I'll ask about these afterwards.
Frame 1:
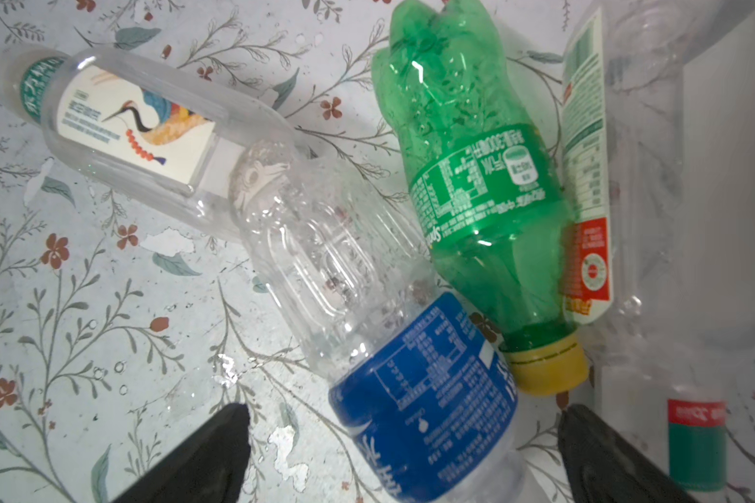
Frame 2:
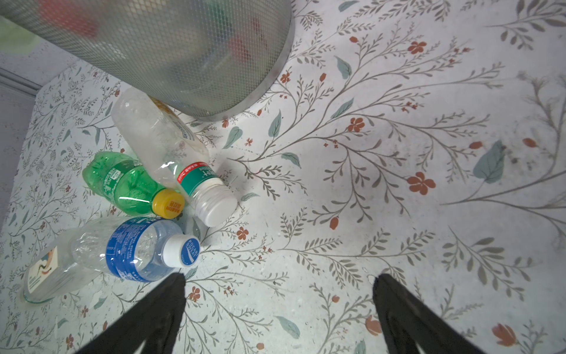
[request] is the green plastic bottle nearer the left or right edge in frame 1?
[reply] Right.
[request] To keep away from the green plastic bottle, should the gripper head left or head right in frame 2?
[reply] Right.
